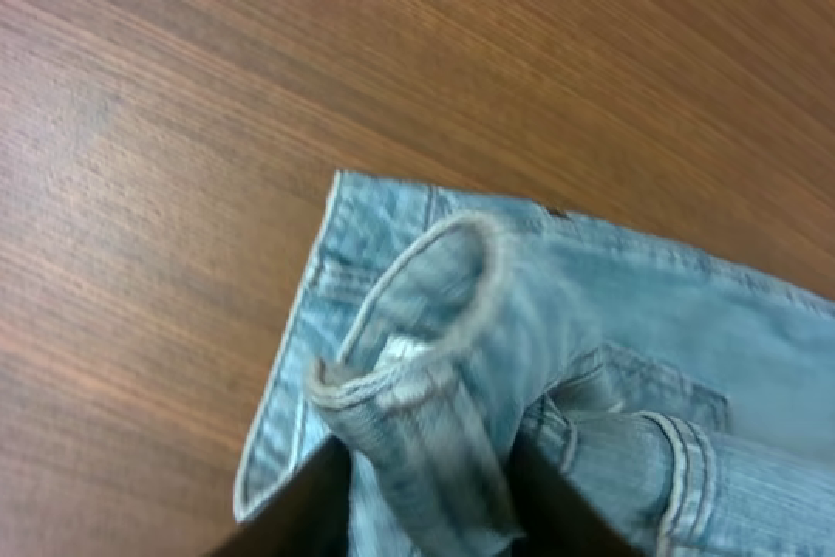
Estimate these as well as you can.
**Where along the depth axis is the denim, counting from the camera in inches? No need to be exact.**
9 in

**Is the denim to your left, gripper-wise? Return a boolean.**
false

